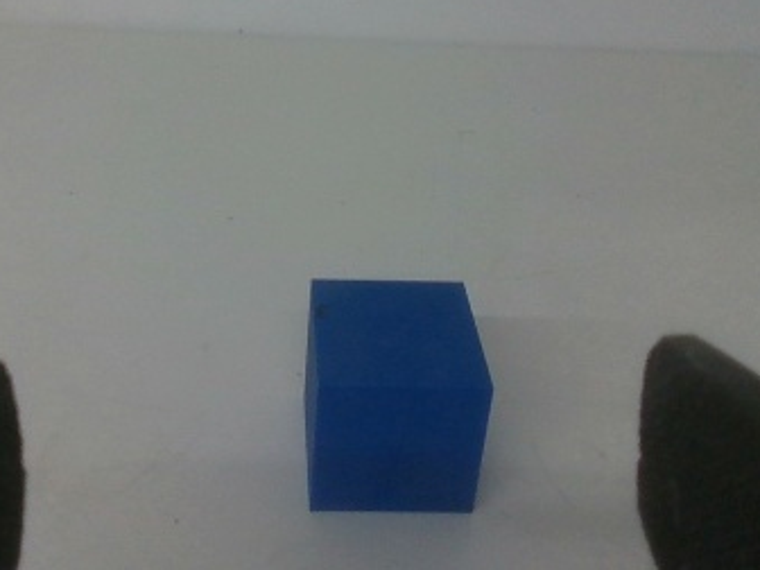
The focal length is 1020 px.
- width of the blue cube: 53 mm.
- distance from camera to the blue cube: 288 mm.
